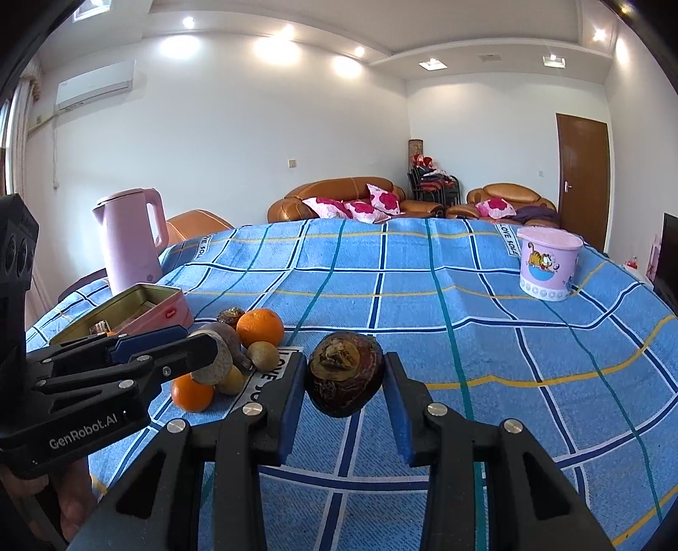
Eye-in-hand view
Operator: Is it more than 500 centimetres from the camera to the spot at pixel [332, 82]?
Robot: no
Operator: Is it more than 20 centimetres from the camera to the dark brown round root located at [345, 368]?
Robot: no
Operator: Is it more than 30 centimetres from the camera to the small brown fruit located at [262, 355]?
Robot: no
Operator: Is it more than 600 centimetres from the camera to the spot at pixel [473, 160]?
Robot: no
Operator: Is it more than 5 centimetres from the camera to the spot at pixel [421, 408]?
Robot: yes
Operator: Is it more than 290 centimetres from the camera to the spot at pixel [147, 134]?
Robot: no
